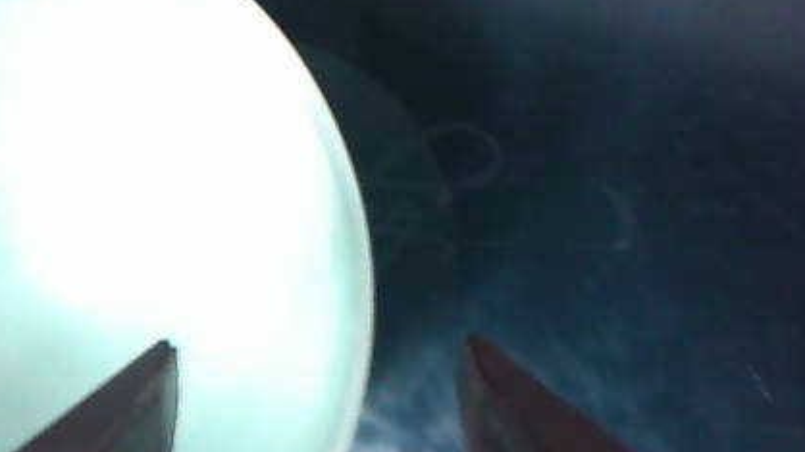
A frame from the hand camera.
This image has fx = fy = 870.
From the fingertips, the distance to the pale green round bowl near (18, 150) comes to 0.098 metres.
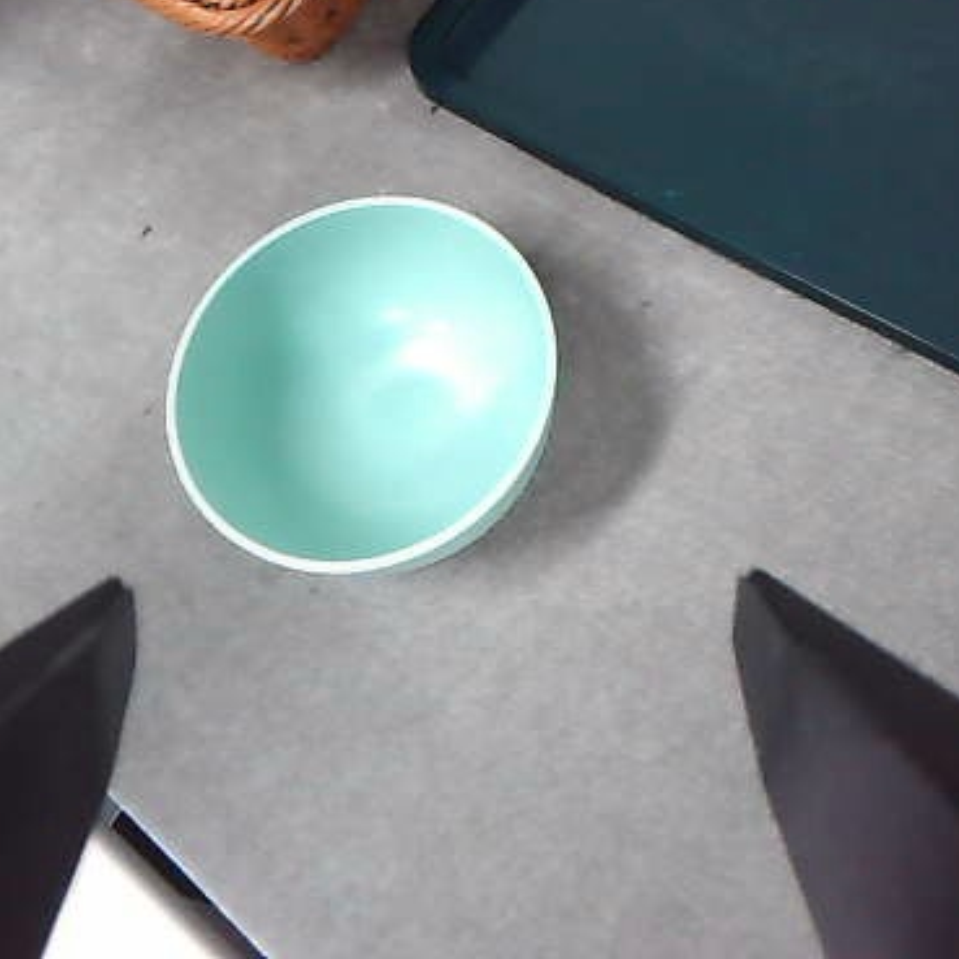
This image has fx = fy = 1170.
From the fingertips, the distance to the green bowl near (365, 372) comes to 0.276 metres.
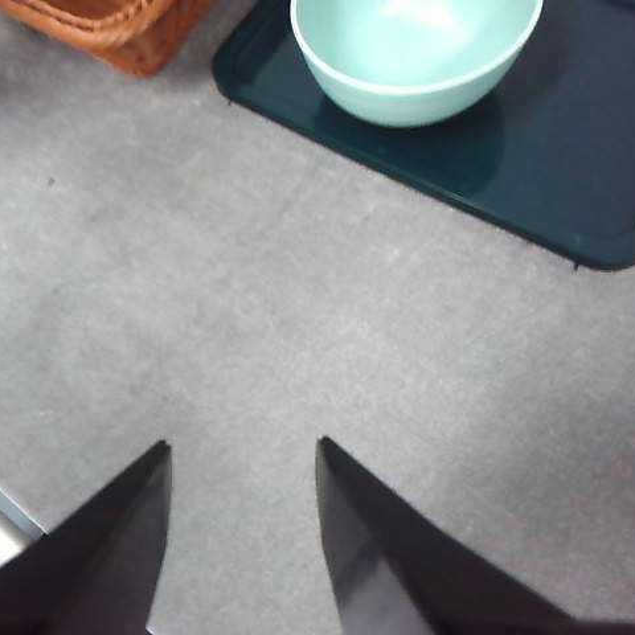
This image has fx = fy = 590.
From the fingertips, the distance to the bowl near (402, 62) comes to 0.301 metres.
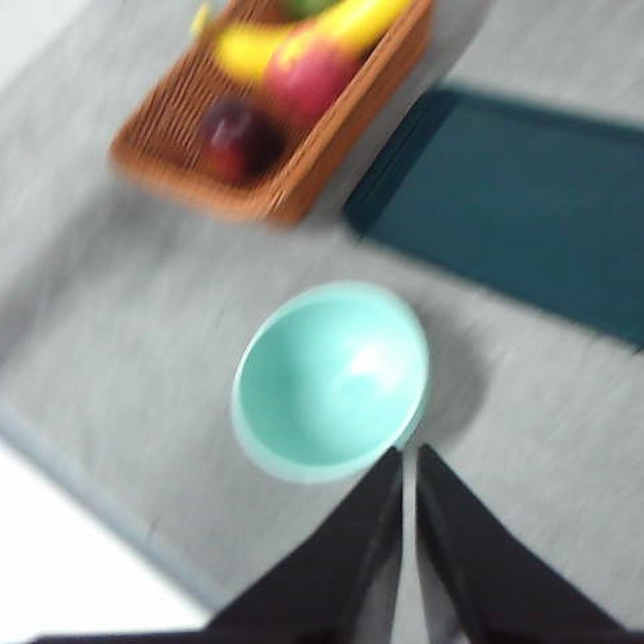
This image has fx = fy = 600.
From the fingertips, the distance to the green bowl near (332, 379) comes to 0.289 metres.
